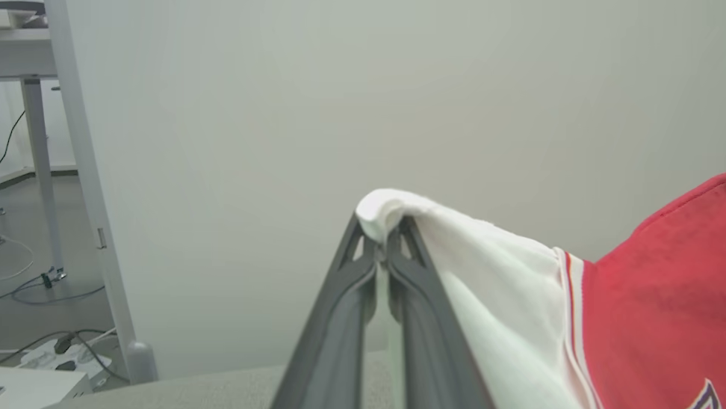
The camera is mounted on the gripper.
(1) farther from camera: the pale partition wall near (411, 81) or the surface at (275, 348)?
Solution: The surface at (275, 348) lies farther out.
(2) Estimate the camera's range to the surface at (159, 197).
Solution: About 55.4 centimeters from the camera.
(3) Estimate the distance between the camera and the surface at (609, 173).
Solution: It's 62.8 centimeters away.
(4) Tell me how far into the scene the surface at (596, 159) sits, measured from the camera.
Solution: The surface at (596, 159) sits about 61.6 centimeters away.
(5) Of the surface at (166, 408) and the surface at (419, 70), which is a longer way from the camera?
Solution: That's the surface at (419, 70).
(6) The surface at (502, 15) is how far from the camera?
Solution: 51.6 centimeters, roughly.
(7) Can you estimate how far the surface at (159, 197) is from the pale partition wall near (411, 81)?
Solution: Just about 42.1 centimeters.
